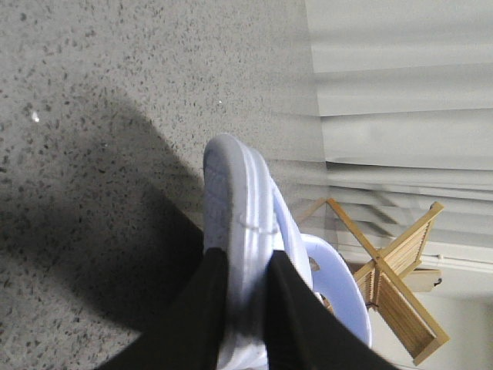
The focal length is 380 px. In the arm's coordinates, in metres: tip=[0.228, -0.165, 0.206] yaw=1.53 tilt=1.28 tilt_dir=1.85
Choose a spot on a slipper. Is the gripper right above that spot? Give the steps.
Slipper: at (239, 193)
Where the gripper would land: (30, 250)
Gap right in the picture ≈ -0.007 m (measured in the arm's xy plane; from this camera angle, the point appears right of the landing spot)
Gap up in the picture ≈ 0.026 m
Picture right, in the arm's axes = (cos(yaw), sin(yaw)) = (cos(1.53), sin(1.53)) = (0.041, 0.999)
Picture up, in the arm's axes = (-sin(yaw), cos(yaw)) = (-0.999, 0.041)
Move = gap right * picture right + gap up * picture up = -0.007 * (0.041, 0.999) + 0.026 * (-0.999, 0.041) = (-0.026, -0.006) m
Target = tip + move = (0.228, -0.165) + (-0.026, -0.006) = (0.202, -0.171) m
Length of the move = sqrt((-0.026)^2 + (-0.006)^2) = 0.027 m
Lined up (within 0.02 m)? 0.027 >= 0.02, so no
